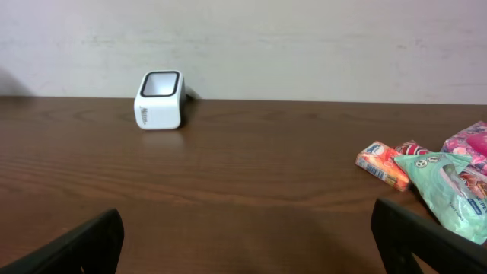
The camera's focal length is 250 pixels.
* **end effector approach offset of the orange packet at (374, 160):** 23.9 cm
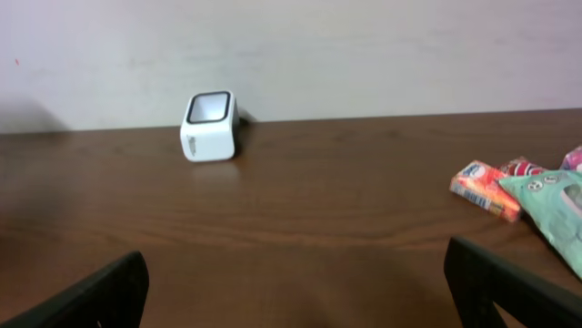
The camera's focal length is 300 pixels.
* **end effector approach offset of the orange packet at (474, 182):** 23.3 cm
